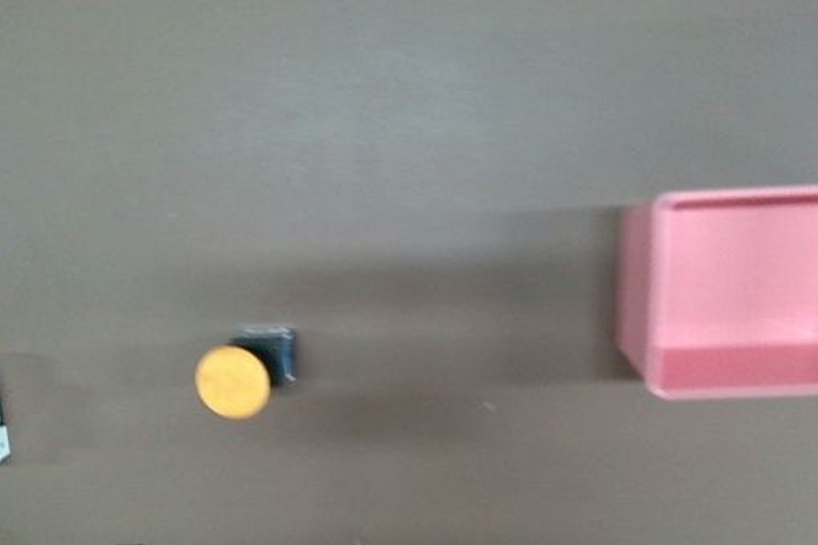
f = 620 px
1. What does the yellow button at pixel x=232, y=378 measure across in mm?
41 mm.
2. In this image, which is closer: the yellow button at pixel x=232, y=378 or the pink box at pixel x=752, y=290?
The yellow button.
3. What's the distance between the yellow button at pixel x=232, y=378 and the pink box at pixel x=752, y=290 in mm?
324 mm.
